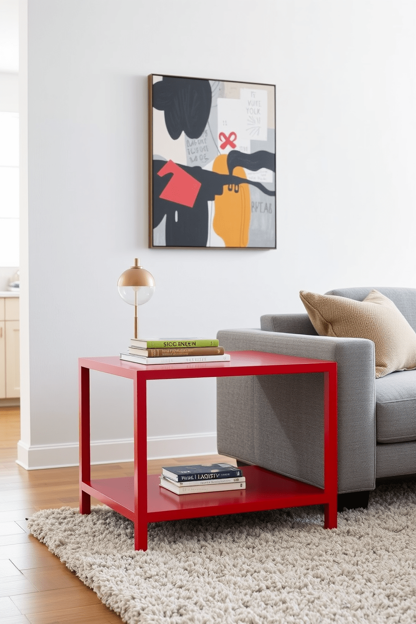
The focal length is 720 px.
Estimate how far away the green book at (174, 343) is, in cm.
229.1
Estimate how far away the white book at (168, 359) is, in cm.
227.9
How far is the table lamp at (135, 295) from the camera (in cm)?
249.6
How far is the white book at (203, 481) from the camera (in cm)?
235.9
